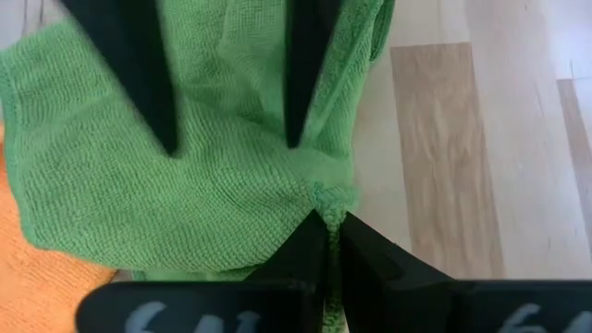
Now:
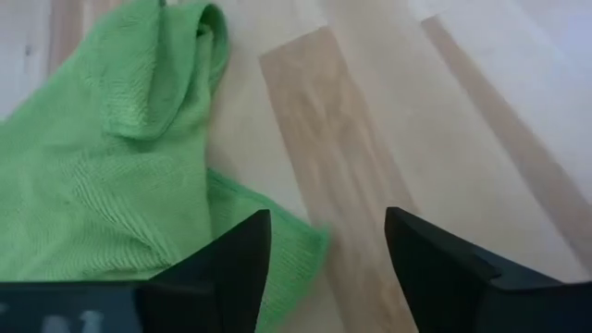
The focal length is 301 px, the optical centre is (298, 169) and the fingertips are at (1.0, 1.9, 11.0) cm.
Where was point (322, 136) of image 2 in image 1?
[439, 163]
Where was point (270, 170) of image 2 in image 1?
[383, 178]
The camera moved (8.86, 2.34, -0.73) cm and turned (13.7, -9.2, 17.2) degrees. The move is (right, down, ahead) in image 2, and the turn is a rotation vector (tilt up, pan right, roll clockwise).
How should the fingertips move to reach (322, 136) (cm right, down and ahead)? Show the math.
In image 1: (439, 163)
Lens distortion: small
With the camera's turn undone = (439, 163) rotated by (-13.7, 9.2, -17.2) degrees = (506, 184)
Disparity in x = 506 - 322 = 184 px
Pixels from centre = 506 - 298 = 208 px
Depth = (focal length · move right - pixels from centre · move ahead) / disparity = (301 · 8.86 - 208 · (-0.73)) / 184 = (2666.86 - (-151.84)) / 184 = 2818.7 / 184 = 15.3 cm
Right of the camera = (x - centre x) · depth / focal length = (322 - 298) · 15.3 / 301 = 1.2 cm
Down from the camera = (y - centre y) · depth / focal length = (136 - 169) · 15.3 / 301 = -1.7 cm
From the fingertips = (right, down, depth) - fingertips = (1.2, -1.7, 15.3) - (1.0, 1.9, 11.0) = (0.2, -3.6, 4.3) cm
Between the fingers? no
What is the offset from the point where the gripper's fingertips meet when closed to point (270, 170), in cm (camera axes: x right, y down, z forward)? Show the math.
In image 1: (383, 178)
Lens distortion: small
With the camera's turn undone = (383, 178) rotated by (-13.7, 9.2, -17.2) degrees = (451, 218)
Disparity in x = 451 - 270 = 181 px
Pixels from centre = 451 - 298 = 153 px
Depth = (focal length · move right - pixels from centre · move ahead) / disparity = (301 · 8.86 - 153 · (-0.73)) / 181 = (2666.86 - (-111.69)) / 181 = 2778.55 / 181 = 15.4 cm
Right of the camera = (x - centre x) · depth / focal length = (270 - 298) · 15.4 / 301 = -1.4 cm
Down from the camera = (y - centre y) · depth / focal length = (170 - 169) · 15.4 / 301 = 0.1 cm
From the fingertips = (right, down, depth) - fingertips = (-1.4, 0.1, 15.4) - (1.0, 1.9, 11.0) = (-2.4, -1.8, 4.4) cm
Between the fingers? no
